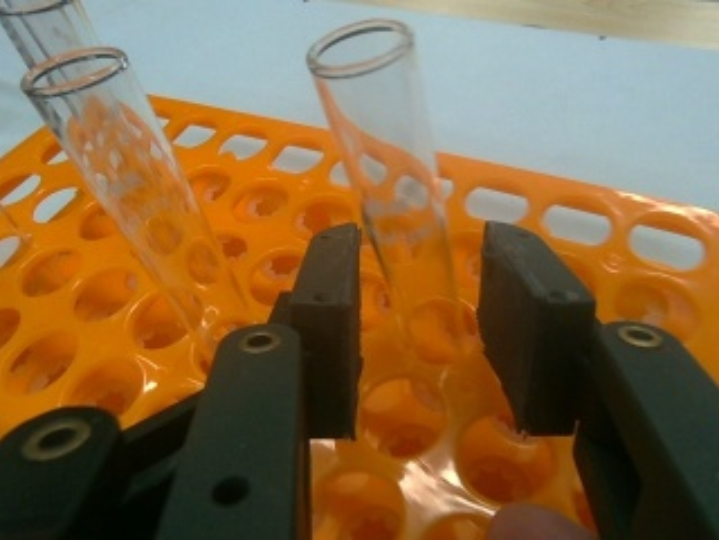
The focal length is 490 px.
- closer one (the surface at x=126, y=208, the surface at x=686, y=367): The surface at x=686, y=367.
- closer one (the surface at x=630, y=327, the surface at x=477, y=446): The surface at x=630, y=327.
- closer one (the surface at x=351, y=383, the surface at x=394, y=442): The surface at x=351, y=383.
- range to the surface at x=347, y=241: 9.8 centimeters.
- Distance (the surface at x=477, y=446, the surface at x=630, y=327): 4.1 centimeters.
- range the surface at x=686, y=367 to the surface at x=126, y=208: 9.1 centimeters.
